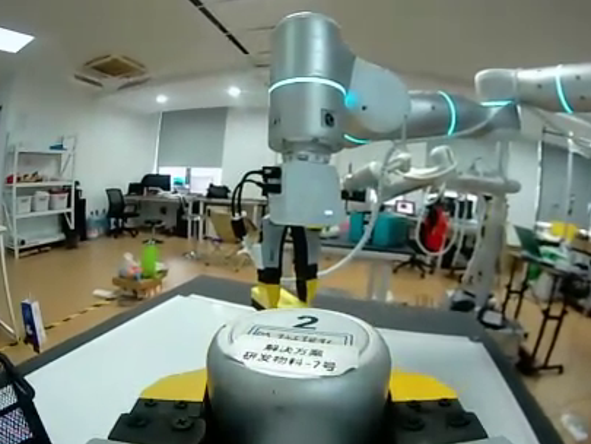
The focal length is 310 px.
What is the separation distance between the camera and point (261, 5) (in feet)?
7.35

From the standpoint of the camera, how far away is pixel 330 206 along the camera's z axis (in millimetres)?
364

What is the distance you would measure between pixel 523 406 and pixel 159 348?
50.3cm

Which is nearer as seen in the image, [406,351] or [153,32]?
[406,351]

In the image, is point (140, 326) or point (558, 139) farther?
point (558, 139)

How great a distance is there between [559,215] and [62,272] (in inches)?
264.27

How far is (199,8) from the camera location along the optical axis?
221.8 cm

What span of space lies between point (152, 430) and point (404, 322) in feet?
1.87

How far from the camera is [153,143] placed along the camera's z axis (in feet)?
18.61

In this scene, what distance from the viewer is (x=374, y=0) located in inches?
79.52

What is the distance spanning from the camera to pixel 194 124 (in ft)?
17.64

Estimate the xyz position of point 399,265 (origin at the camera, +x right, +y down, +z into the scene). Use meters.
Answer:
(1.518, 0.622, 4.325)

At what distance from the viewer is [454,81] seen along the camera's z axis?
10.938 feet

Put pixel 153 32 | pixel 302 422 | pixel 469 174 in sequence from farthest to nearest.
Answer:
1. pixel 153 32
2. pixel 469 174
3. pixel 302 422

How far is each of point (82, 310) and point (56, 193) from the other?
2.77 metres

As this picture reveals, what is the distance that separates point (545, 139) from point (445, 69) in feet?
7.79

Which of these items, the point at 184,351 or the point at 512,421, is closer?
the point at 512,421

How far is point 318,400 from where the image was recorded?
62 mm

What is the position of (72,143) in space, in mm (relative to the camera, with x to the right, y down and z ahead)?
(-3569, -1307, 3891)

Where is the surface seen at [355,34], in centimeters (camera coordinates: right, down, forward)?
(58.5, -190.7, 266.9)

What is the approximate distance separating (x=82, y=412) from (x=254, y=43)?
3.58m

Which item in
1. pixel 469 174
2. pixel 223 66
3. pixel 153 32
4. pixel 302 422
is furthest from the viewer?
pixel 223 66

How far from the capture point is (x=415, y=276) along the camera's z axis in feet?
12.54
